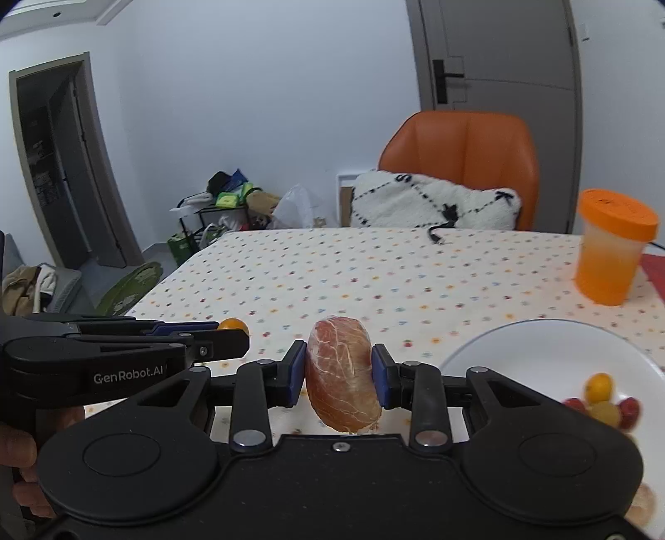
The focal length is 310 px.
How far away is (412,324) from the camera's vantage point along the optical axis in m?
0.29

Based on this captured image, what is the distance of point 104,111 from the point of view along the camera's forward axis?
69.50 inches

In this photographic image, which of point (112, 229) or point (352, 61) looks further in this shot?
point (112, 229)

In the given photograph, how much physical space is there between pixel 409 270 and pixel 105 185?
9.127ft

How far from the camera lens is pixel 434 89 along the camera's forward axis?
1301 mm

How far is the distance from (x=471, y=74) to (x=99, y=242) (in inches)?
133.11

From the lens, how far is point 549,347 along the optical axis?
19.7 cm

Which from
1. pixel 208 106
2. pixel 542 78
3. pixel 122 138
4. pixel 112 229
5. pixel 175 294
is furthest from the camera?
pixel 112 229

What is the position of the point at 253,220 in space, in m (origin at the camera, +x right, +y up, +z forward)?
(-0.549, 0.338, 1.869)

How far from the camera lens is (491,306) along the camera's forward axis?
29.0cm

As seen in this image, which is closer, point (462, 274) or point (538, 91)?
point (462, 274)

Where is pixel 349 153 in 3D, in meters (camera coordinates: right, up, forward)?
(0.047, 0.669, 1.634)

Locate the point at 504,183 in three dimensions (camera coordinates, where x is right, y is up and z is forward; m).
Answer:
(0.424, 0.236, 0.701)

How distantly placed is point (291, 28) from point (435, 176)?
1280 mm

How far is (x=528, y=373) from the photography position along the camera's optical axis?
19.6cm

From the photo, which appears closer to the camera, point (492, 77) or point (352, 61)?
point (492, 77)

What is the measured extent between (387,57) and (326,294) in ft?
4.86

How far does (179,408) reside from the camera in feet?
0.21

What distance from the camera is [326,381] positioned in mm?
120

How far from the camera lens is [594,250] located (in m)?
0.25

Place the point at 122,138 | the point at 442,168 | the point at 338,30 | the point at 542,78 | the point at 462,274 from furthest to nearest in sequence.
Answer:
the point at 122,138
the point at 338,30
the point at 542,78
the point at 442,168
the point at 462,274

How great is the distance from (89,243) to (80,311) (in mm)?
2096

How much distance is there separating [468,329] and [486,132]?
695 mm
